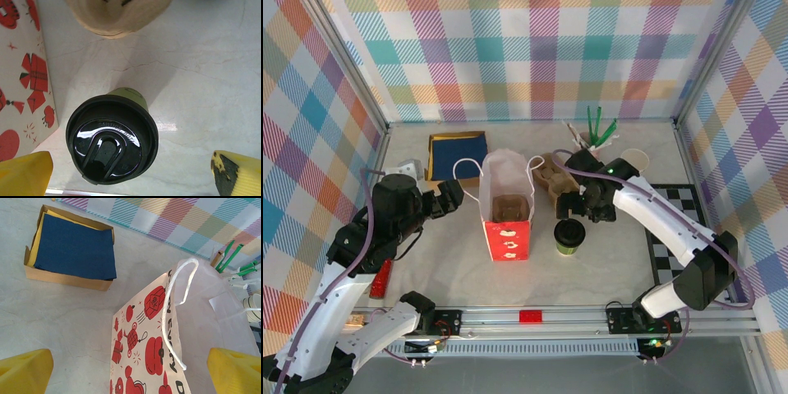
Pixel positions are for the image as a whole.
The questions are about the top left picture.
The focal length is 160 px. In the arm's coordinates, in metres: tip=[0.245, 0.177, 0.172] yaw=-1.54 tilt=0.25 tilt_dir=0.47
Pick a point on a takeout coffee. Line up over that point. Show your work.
Takeout coffee: at (112, 141)
Spot straight below the gripper: (136, 130)
Error right in the image ≈ -0.020 m
Error up in the image ≈ -0.010 m
Image right, in the arm's axes = (cos(yaw), sin(yaw)) = (cos(-1.54), sin(-1.54)) = (0.031, -1.000)
Image up, in the arm's axes = (-sin(yaw), cos(yaw)) = (1.000, 0.031)
Move = error right · image right + error up · image up = -0.020 · (0.031, -1.000) + (-0.010) · (1.000, 0.031) = (-0.011, 0.020) m
New position = tip + move = (0.245, 0.177) + (-0.011, 0.020) = (0.234, 0.197) m
Distance to move = √((-0.011)² + 0.020²) = 0.023 m
Lined up before the move (within 0.02 m)? 0.023 ≥ 0.02, so no
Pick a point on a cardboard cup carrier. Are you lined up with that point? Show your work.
Cardboard cup carrier: at (118, 16)
Spot straight below the gripper: (136, 130)
Error right in the image ≈ -0.020 m
Error up in the image ≈ 0.098 m
Image right, in the arm's axes = (cos(yaw), sin(yaw)) = (cos(-1.54), sin(-1.54)) = (0.031, -1.000)
Image up, in the arm's axes = (-sin(yaw), cos(yaw)) = (1.000, 0.031)
Move = error right · image right + error up · image up = -0.020 · (0.031, -1.000) + 0.098 · (1.000, 0.031) = (0.097, 0.023) m
New position = tip + move = (0.245, 0.177) + (0.097, 0.023) = (0.342, 0.200) m
Distance to move = √(0.097² + 0.023²) = 0.100 m
Lined up (within 0.02 m)? 0.100 ≥ 0.02, so no
